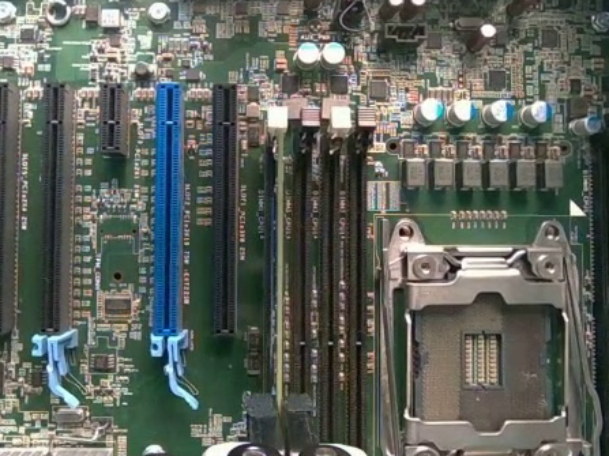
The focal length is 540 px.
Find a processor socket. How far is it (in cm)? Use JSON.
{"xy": [482, 349], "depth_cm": 20.0}
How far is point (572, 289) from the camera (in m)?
0.20
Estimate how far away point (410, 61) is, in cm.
20.7
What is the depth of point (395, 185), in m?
0.20
